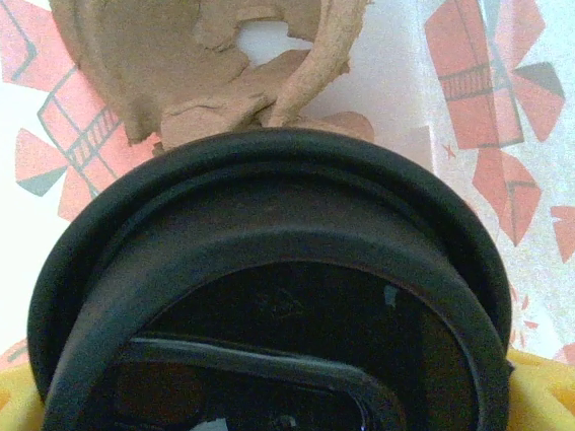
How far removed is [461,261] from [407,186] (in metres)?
0.021

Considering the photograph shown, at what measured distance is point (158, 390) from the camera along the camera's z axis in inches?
2.73

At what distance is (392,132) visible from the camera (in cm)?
17.1

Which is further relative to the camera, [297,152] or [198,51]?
[198,51]

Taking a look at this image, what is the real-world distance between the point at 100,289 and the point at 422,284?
0.164 feet

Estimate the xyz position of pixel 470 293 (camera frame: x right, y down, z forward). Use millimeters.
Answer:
(28, 12, 63)

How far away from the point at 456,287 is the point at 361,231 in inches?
0.68

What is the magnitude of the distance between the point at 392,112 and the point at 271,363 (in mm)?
131

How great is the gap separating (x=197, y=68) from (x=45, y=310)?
10.4 cm

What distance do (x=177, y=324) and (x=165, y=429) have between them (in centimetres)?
2.3

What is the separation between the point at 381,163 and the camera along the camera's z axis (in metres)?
0.068

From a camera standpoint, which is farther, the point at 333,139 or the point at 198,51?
the point at 198,51

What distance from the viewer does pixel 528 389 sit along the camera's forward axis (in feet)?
0.220

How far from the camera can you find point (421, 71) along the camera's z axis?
0.521ft

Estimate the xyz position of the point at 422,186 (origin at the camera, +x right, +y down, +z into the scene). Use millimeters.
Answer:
(23, -5, 70)

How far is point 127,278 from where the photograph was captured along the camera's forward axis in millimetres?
59

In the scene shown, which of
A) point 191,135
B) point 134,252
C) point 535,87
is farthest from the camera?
point 535,87

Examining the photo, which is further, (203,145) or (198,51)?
(198,51)

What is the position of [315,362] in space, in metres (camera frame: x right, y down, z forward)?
(0.005, 0.024, 0.066)

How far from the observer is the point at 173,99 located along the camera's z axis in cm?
13.6

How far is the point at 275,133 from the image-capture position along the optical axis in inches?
2.63

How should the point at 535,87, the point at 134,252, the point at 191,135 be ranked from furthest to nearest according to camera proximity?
the point at 535,87 → the point at 191,135 → the point at 134,252

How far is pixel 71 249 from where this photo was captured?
0.067 meters
